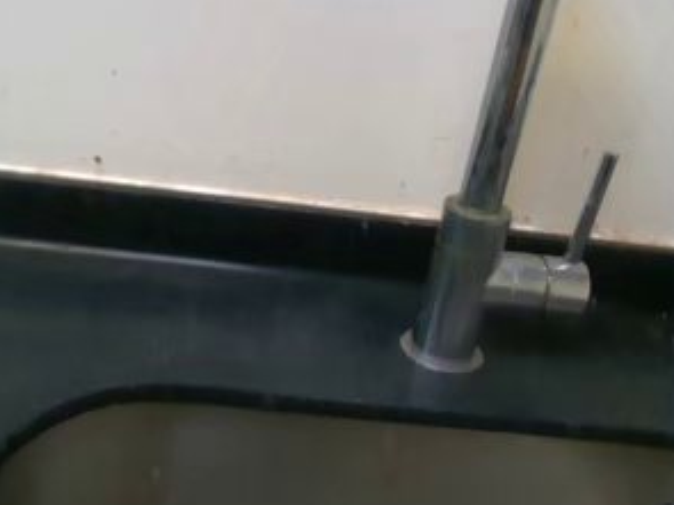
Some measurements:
### Give me the depth of pixel <549, 71>. Round it. Say it as you would aloud.
seventeen inches

### Pixel <58, 92> is how far from the camera? Round it. Say it as you would aloud.
seventeen inches

### How far is pixel <78, 154> to pixel <46, 17>? Round it. Say it as you would aloud.
three inches

### I'd like to know which is nearer the camera: pixel <364, 12> or pixel <531, 483>.
pixel <531, 483>

### Say how far pixel <531, 483> is from pixel <293, 165>. Round it. Say it as you would aloud.
nine inches

### Let me know the depth of pixel <78, 154>. Round it. Say it as you would aloud.
seventeen inches

### what depth is pixel <46, 17> at
Round it. Say it as you would aloud.
sixteen inches

### How far into the scene is pixel <293, 165>, counting from the camera? Round it. Say it as you would aloud.
eighteen inches

